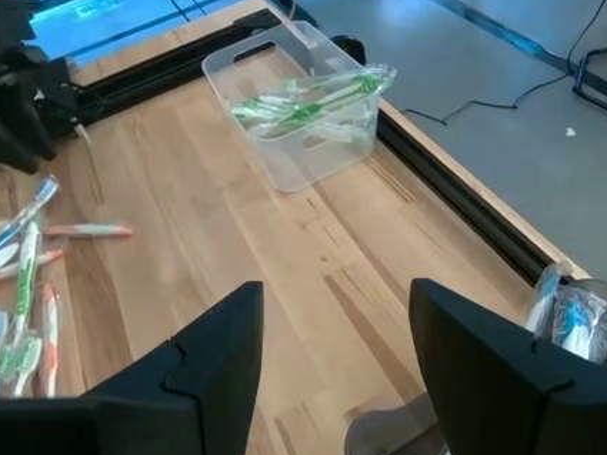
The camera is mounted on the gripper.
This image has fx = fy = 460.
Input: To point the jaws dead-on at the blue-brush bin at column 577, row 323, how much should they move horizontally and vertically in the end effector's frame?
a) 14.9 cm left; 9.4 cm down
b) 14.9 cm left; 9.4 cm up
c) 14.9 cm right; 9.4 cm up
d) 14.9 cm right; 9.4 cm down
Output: d) 14.9 cm right; 9.4 cm down
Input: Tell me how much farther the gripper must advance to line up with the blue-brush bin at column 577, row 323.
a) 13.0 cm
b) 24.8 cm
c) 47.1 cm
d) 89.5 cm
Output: a) 13.0 cm
